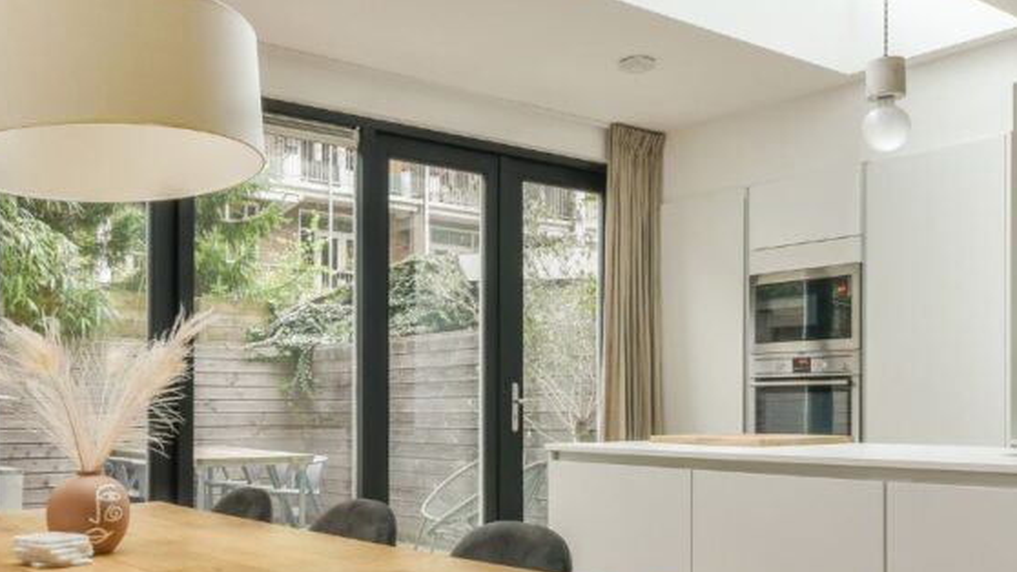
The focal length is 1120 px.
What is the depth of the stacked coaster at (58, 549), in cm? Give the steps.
Opposite edges: (12, 549), (94, 550)
Actual size ≈ 13.8 cm
Apparent size = √((94 − 12)² + (550 − 549)²) = 82 px
Distance = focal length × actual size ÷ apparent size = 1120 × 13.8 ÷ 82 = 188.5 cm
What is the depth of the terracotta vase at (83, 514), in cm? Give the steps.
Opposite edges: (45, 512), (131, 512)
Actual size ≈ 15.5 cm
Apparent size = 131 − 45 = 86 px
Distance = focal length × actual size ÷ apparent size = 1120 × 15.5 ÷ 86 = 201.9 cm
